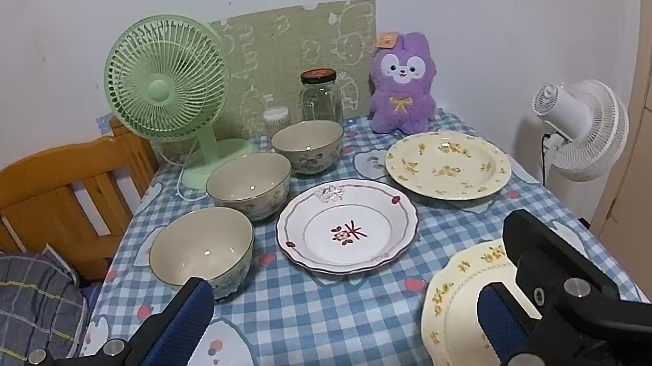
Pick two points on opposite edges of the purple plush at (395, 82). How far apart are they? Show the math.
Physical span ≈ 12.6 cm
Endpoints: (371, 82), (432, 83)
Span in pixels = √((432 − 371)² + (83 − 82)²) = 61 px
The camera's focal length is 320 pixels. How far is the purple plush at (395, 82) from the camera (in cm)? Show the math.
Distance = focal length × physical span ÷ span in pixels = 320 × 12.6 ÷ 61 = 66.1 cm
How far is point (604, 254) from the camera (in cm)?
31.8
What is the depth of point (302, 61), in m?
0.640
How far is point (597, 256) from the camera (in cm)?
31.9
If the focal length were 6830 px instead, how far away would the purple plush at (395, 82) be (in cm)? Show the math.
Distance = focal length × physical span ÷ span in pixels = 6830 × 12.6 ÷ 61 = 1410.8 cm
